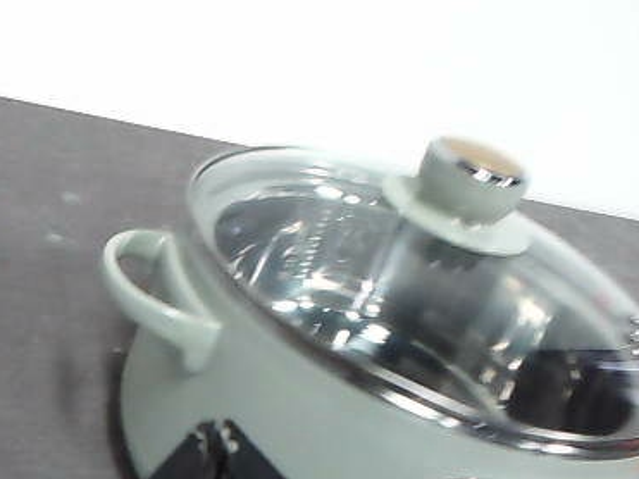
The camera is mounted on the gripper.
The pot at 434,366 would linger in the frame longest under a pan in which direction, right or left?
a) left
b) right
b) right
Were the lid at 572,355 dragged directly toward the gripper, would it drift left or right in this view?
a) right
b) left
b) left
